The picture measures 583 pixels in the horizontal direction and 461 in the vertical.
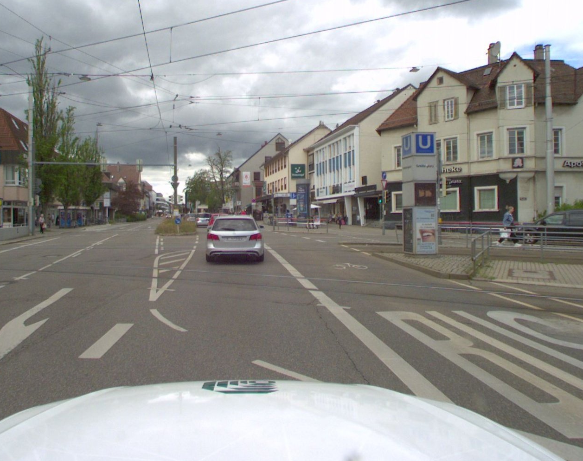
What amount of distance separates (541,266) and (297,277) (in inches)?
279

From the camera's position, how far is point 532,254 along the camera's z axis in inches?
667

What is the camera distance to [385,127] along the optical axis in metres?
40.1

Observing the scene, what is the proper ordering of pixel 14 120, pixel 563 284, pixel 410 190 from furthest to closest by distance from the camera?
1. pixel 14 120
2. pixel 410 190
3. pixel 563 284

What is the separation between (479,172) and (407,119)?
298 inches

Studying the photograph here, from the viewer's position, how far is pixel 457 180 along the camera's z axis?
35.7 metres

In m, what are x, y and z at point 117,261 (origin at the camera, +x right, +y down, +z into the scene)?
(-6.03, 1.04, 14.83)

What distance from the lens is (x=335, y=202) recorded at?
165 ft

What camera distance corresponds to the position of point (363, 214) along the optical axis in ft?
152

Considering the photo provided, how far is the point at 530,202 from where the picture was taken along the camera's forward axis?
1300 inches

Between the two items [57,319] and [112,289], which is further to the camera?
[112,289]

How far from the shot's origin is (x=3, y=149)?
4546 centimetres

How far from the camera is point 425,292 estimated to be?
924cm

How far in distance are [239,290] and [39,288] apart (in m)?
4.44

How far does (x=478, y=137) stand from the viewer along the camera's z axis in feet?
114

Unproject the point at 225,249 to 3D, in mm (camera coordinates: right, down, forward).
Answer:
(-1985, 554, 12855)

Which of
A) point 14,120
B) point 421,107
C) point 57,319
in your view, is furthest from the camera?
point 14,120

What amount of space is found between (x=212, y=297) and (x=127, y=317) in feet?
6.39

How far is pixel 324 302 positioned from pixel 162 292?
3.25 m

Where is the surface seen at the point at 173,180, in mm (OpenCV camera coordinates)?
(-10178, -4161, 36858)

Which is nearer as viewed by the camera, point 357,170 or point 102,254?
point 102,254

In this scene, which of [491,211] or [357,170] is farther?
[357,170]

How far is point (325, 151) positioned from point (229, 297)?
48.8m
